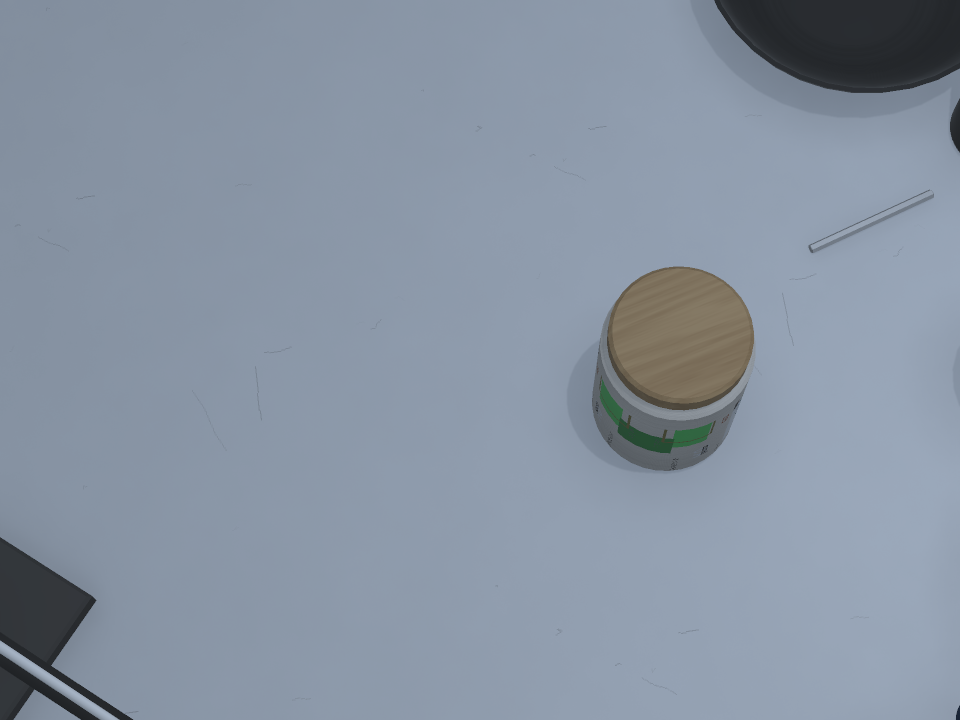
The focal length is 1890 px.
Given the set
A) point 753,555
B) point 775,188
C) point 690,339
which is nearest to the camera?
point 690,339

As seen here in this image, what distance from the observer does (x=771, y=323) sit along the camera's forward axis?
1068 millimetres

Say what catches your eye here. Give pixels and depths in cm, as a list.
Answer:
- jar [672, 368]: 93.5 cm

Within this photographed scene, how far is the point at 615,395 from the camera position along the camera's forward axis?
0.960 metres

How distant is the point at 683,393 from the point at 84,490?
0.340m

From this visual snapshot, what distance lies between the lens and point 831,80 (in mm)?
1091

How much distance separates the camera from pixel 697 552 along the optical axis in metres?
1.025

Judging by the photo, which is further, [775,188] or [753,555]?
[775,188]

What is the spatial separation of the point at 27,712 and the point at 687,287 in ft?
1.353

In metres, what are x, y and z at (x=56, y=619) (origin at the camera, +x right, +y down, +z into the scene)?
(-0.224, 0.137, 1.002)

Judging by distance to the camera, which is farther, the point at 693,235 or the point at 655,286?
the point at 693,235

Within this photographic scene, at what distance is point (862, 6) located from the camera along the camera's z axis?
112.9 cm

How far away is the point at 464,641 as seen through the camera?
1.011m

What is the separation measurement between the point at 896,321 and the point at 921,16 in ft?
0.634

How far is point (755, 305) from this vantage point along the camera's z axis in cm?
107.2

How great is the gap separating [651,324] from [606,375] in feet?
0.118

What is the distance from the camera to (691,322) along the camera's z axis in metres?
0.942

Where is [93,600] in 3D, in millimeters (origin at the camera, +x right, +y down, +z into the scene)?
(-207, 129, 1014)
